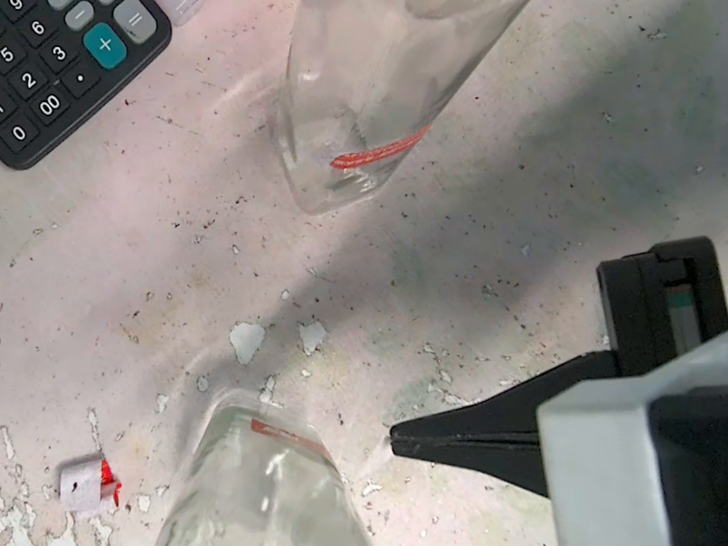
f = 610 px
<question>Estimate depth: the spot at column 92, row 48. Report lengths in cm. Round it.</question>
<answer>31 centimetres</answer>
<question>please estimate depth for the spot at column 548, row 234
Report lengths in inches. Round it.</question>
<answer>14 inches</answer>
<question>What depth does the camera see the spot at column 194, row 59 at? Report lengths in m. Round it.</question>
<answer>0.33 metres</answer>
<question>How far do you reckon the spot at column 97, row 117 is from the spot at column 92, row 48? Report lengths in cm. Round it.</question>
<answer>3 centimetres</answer>
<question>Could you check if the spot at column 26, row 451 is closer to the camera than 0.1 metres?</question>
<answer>No</answer>
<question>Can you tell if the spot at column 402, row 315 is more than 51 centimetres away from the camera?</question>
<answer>No</answer>
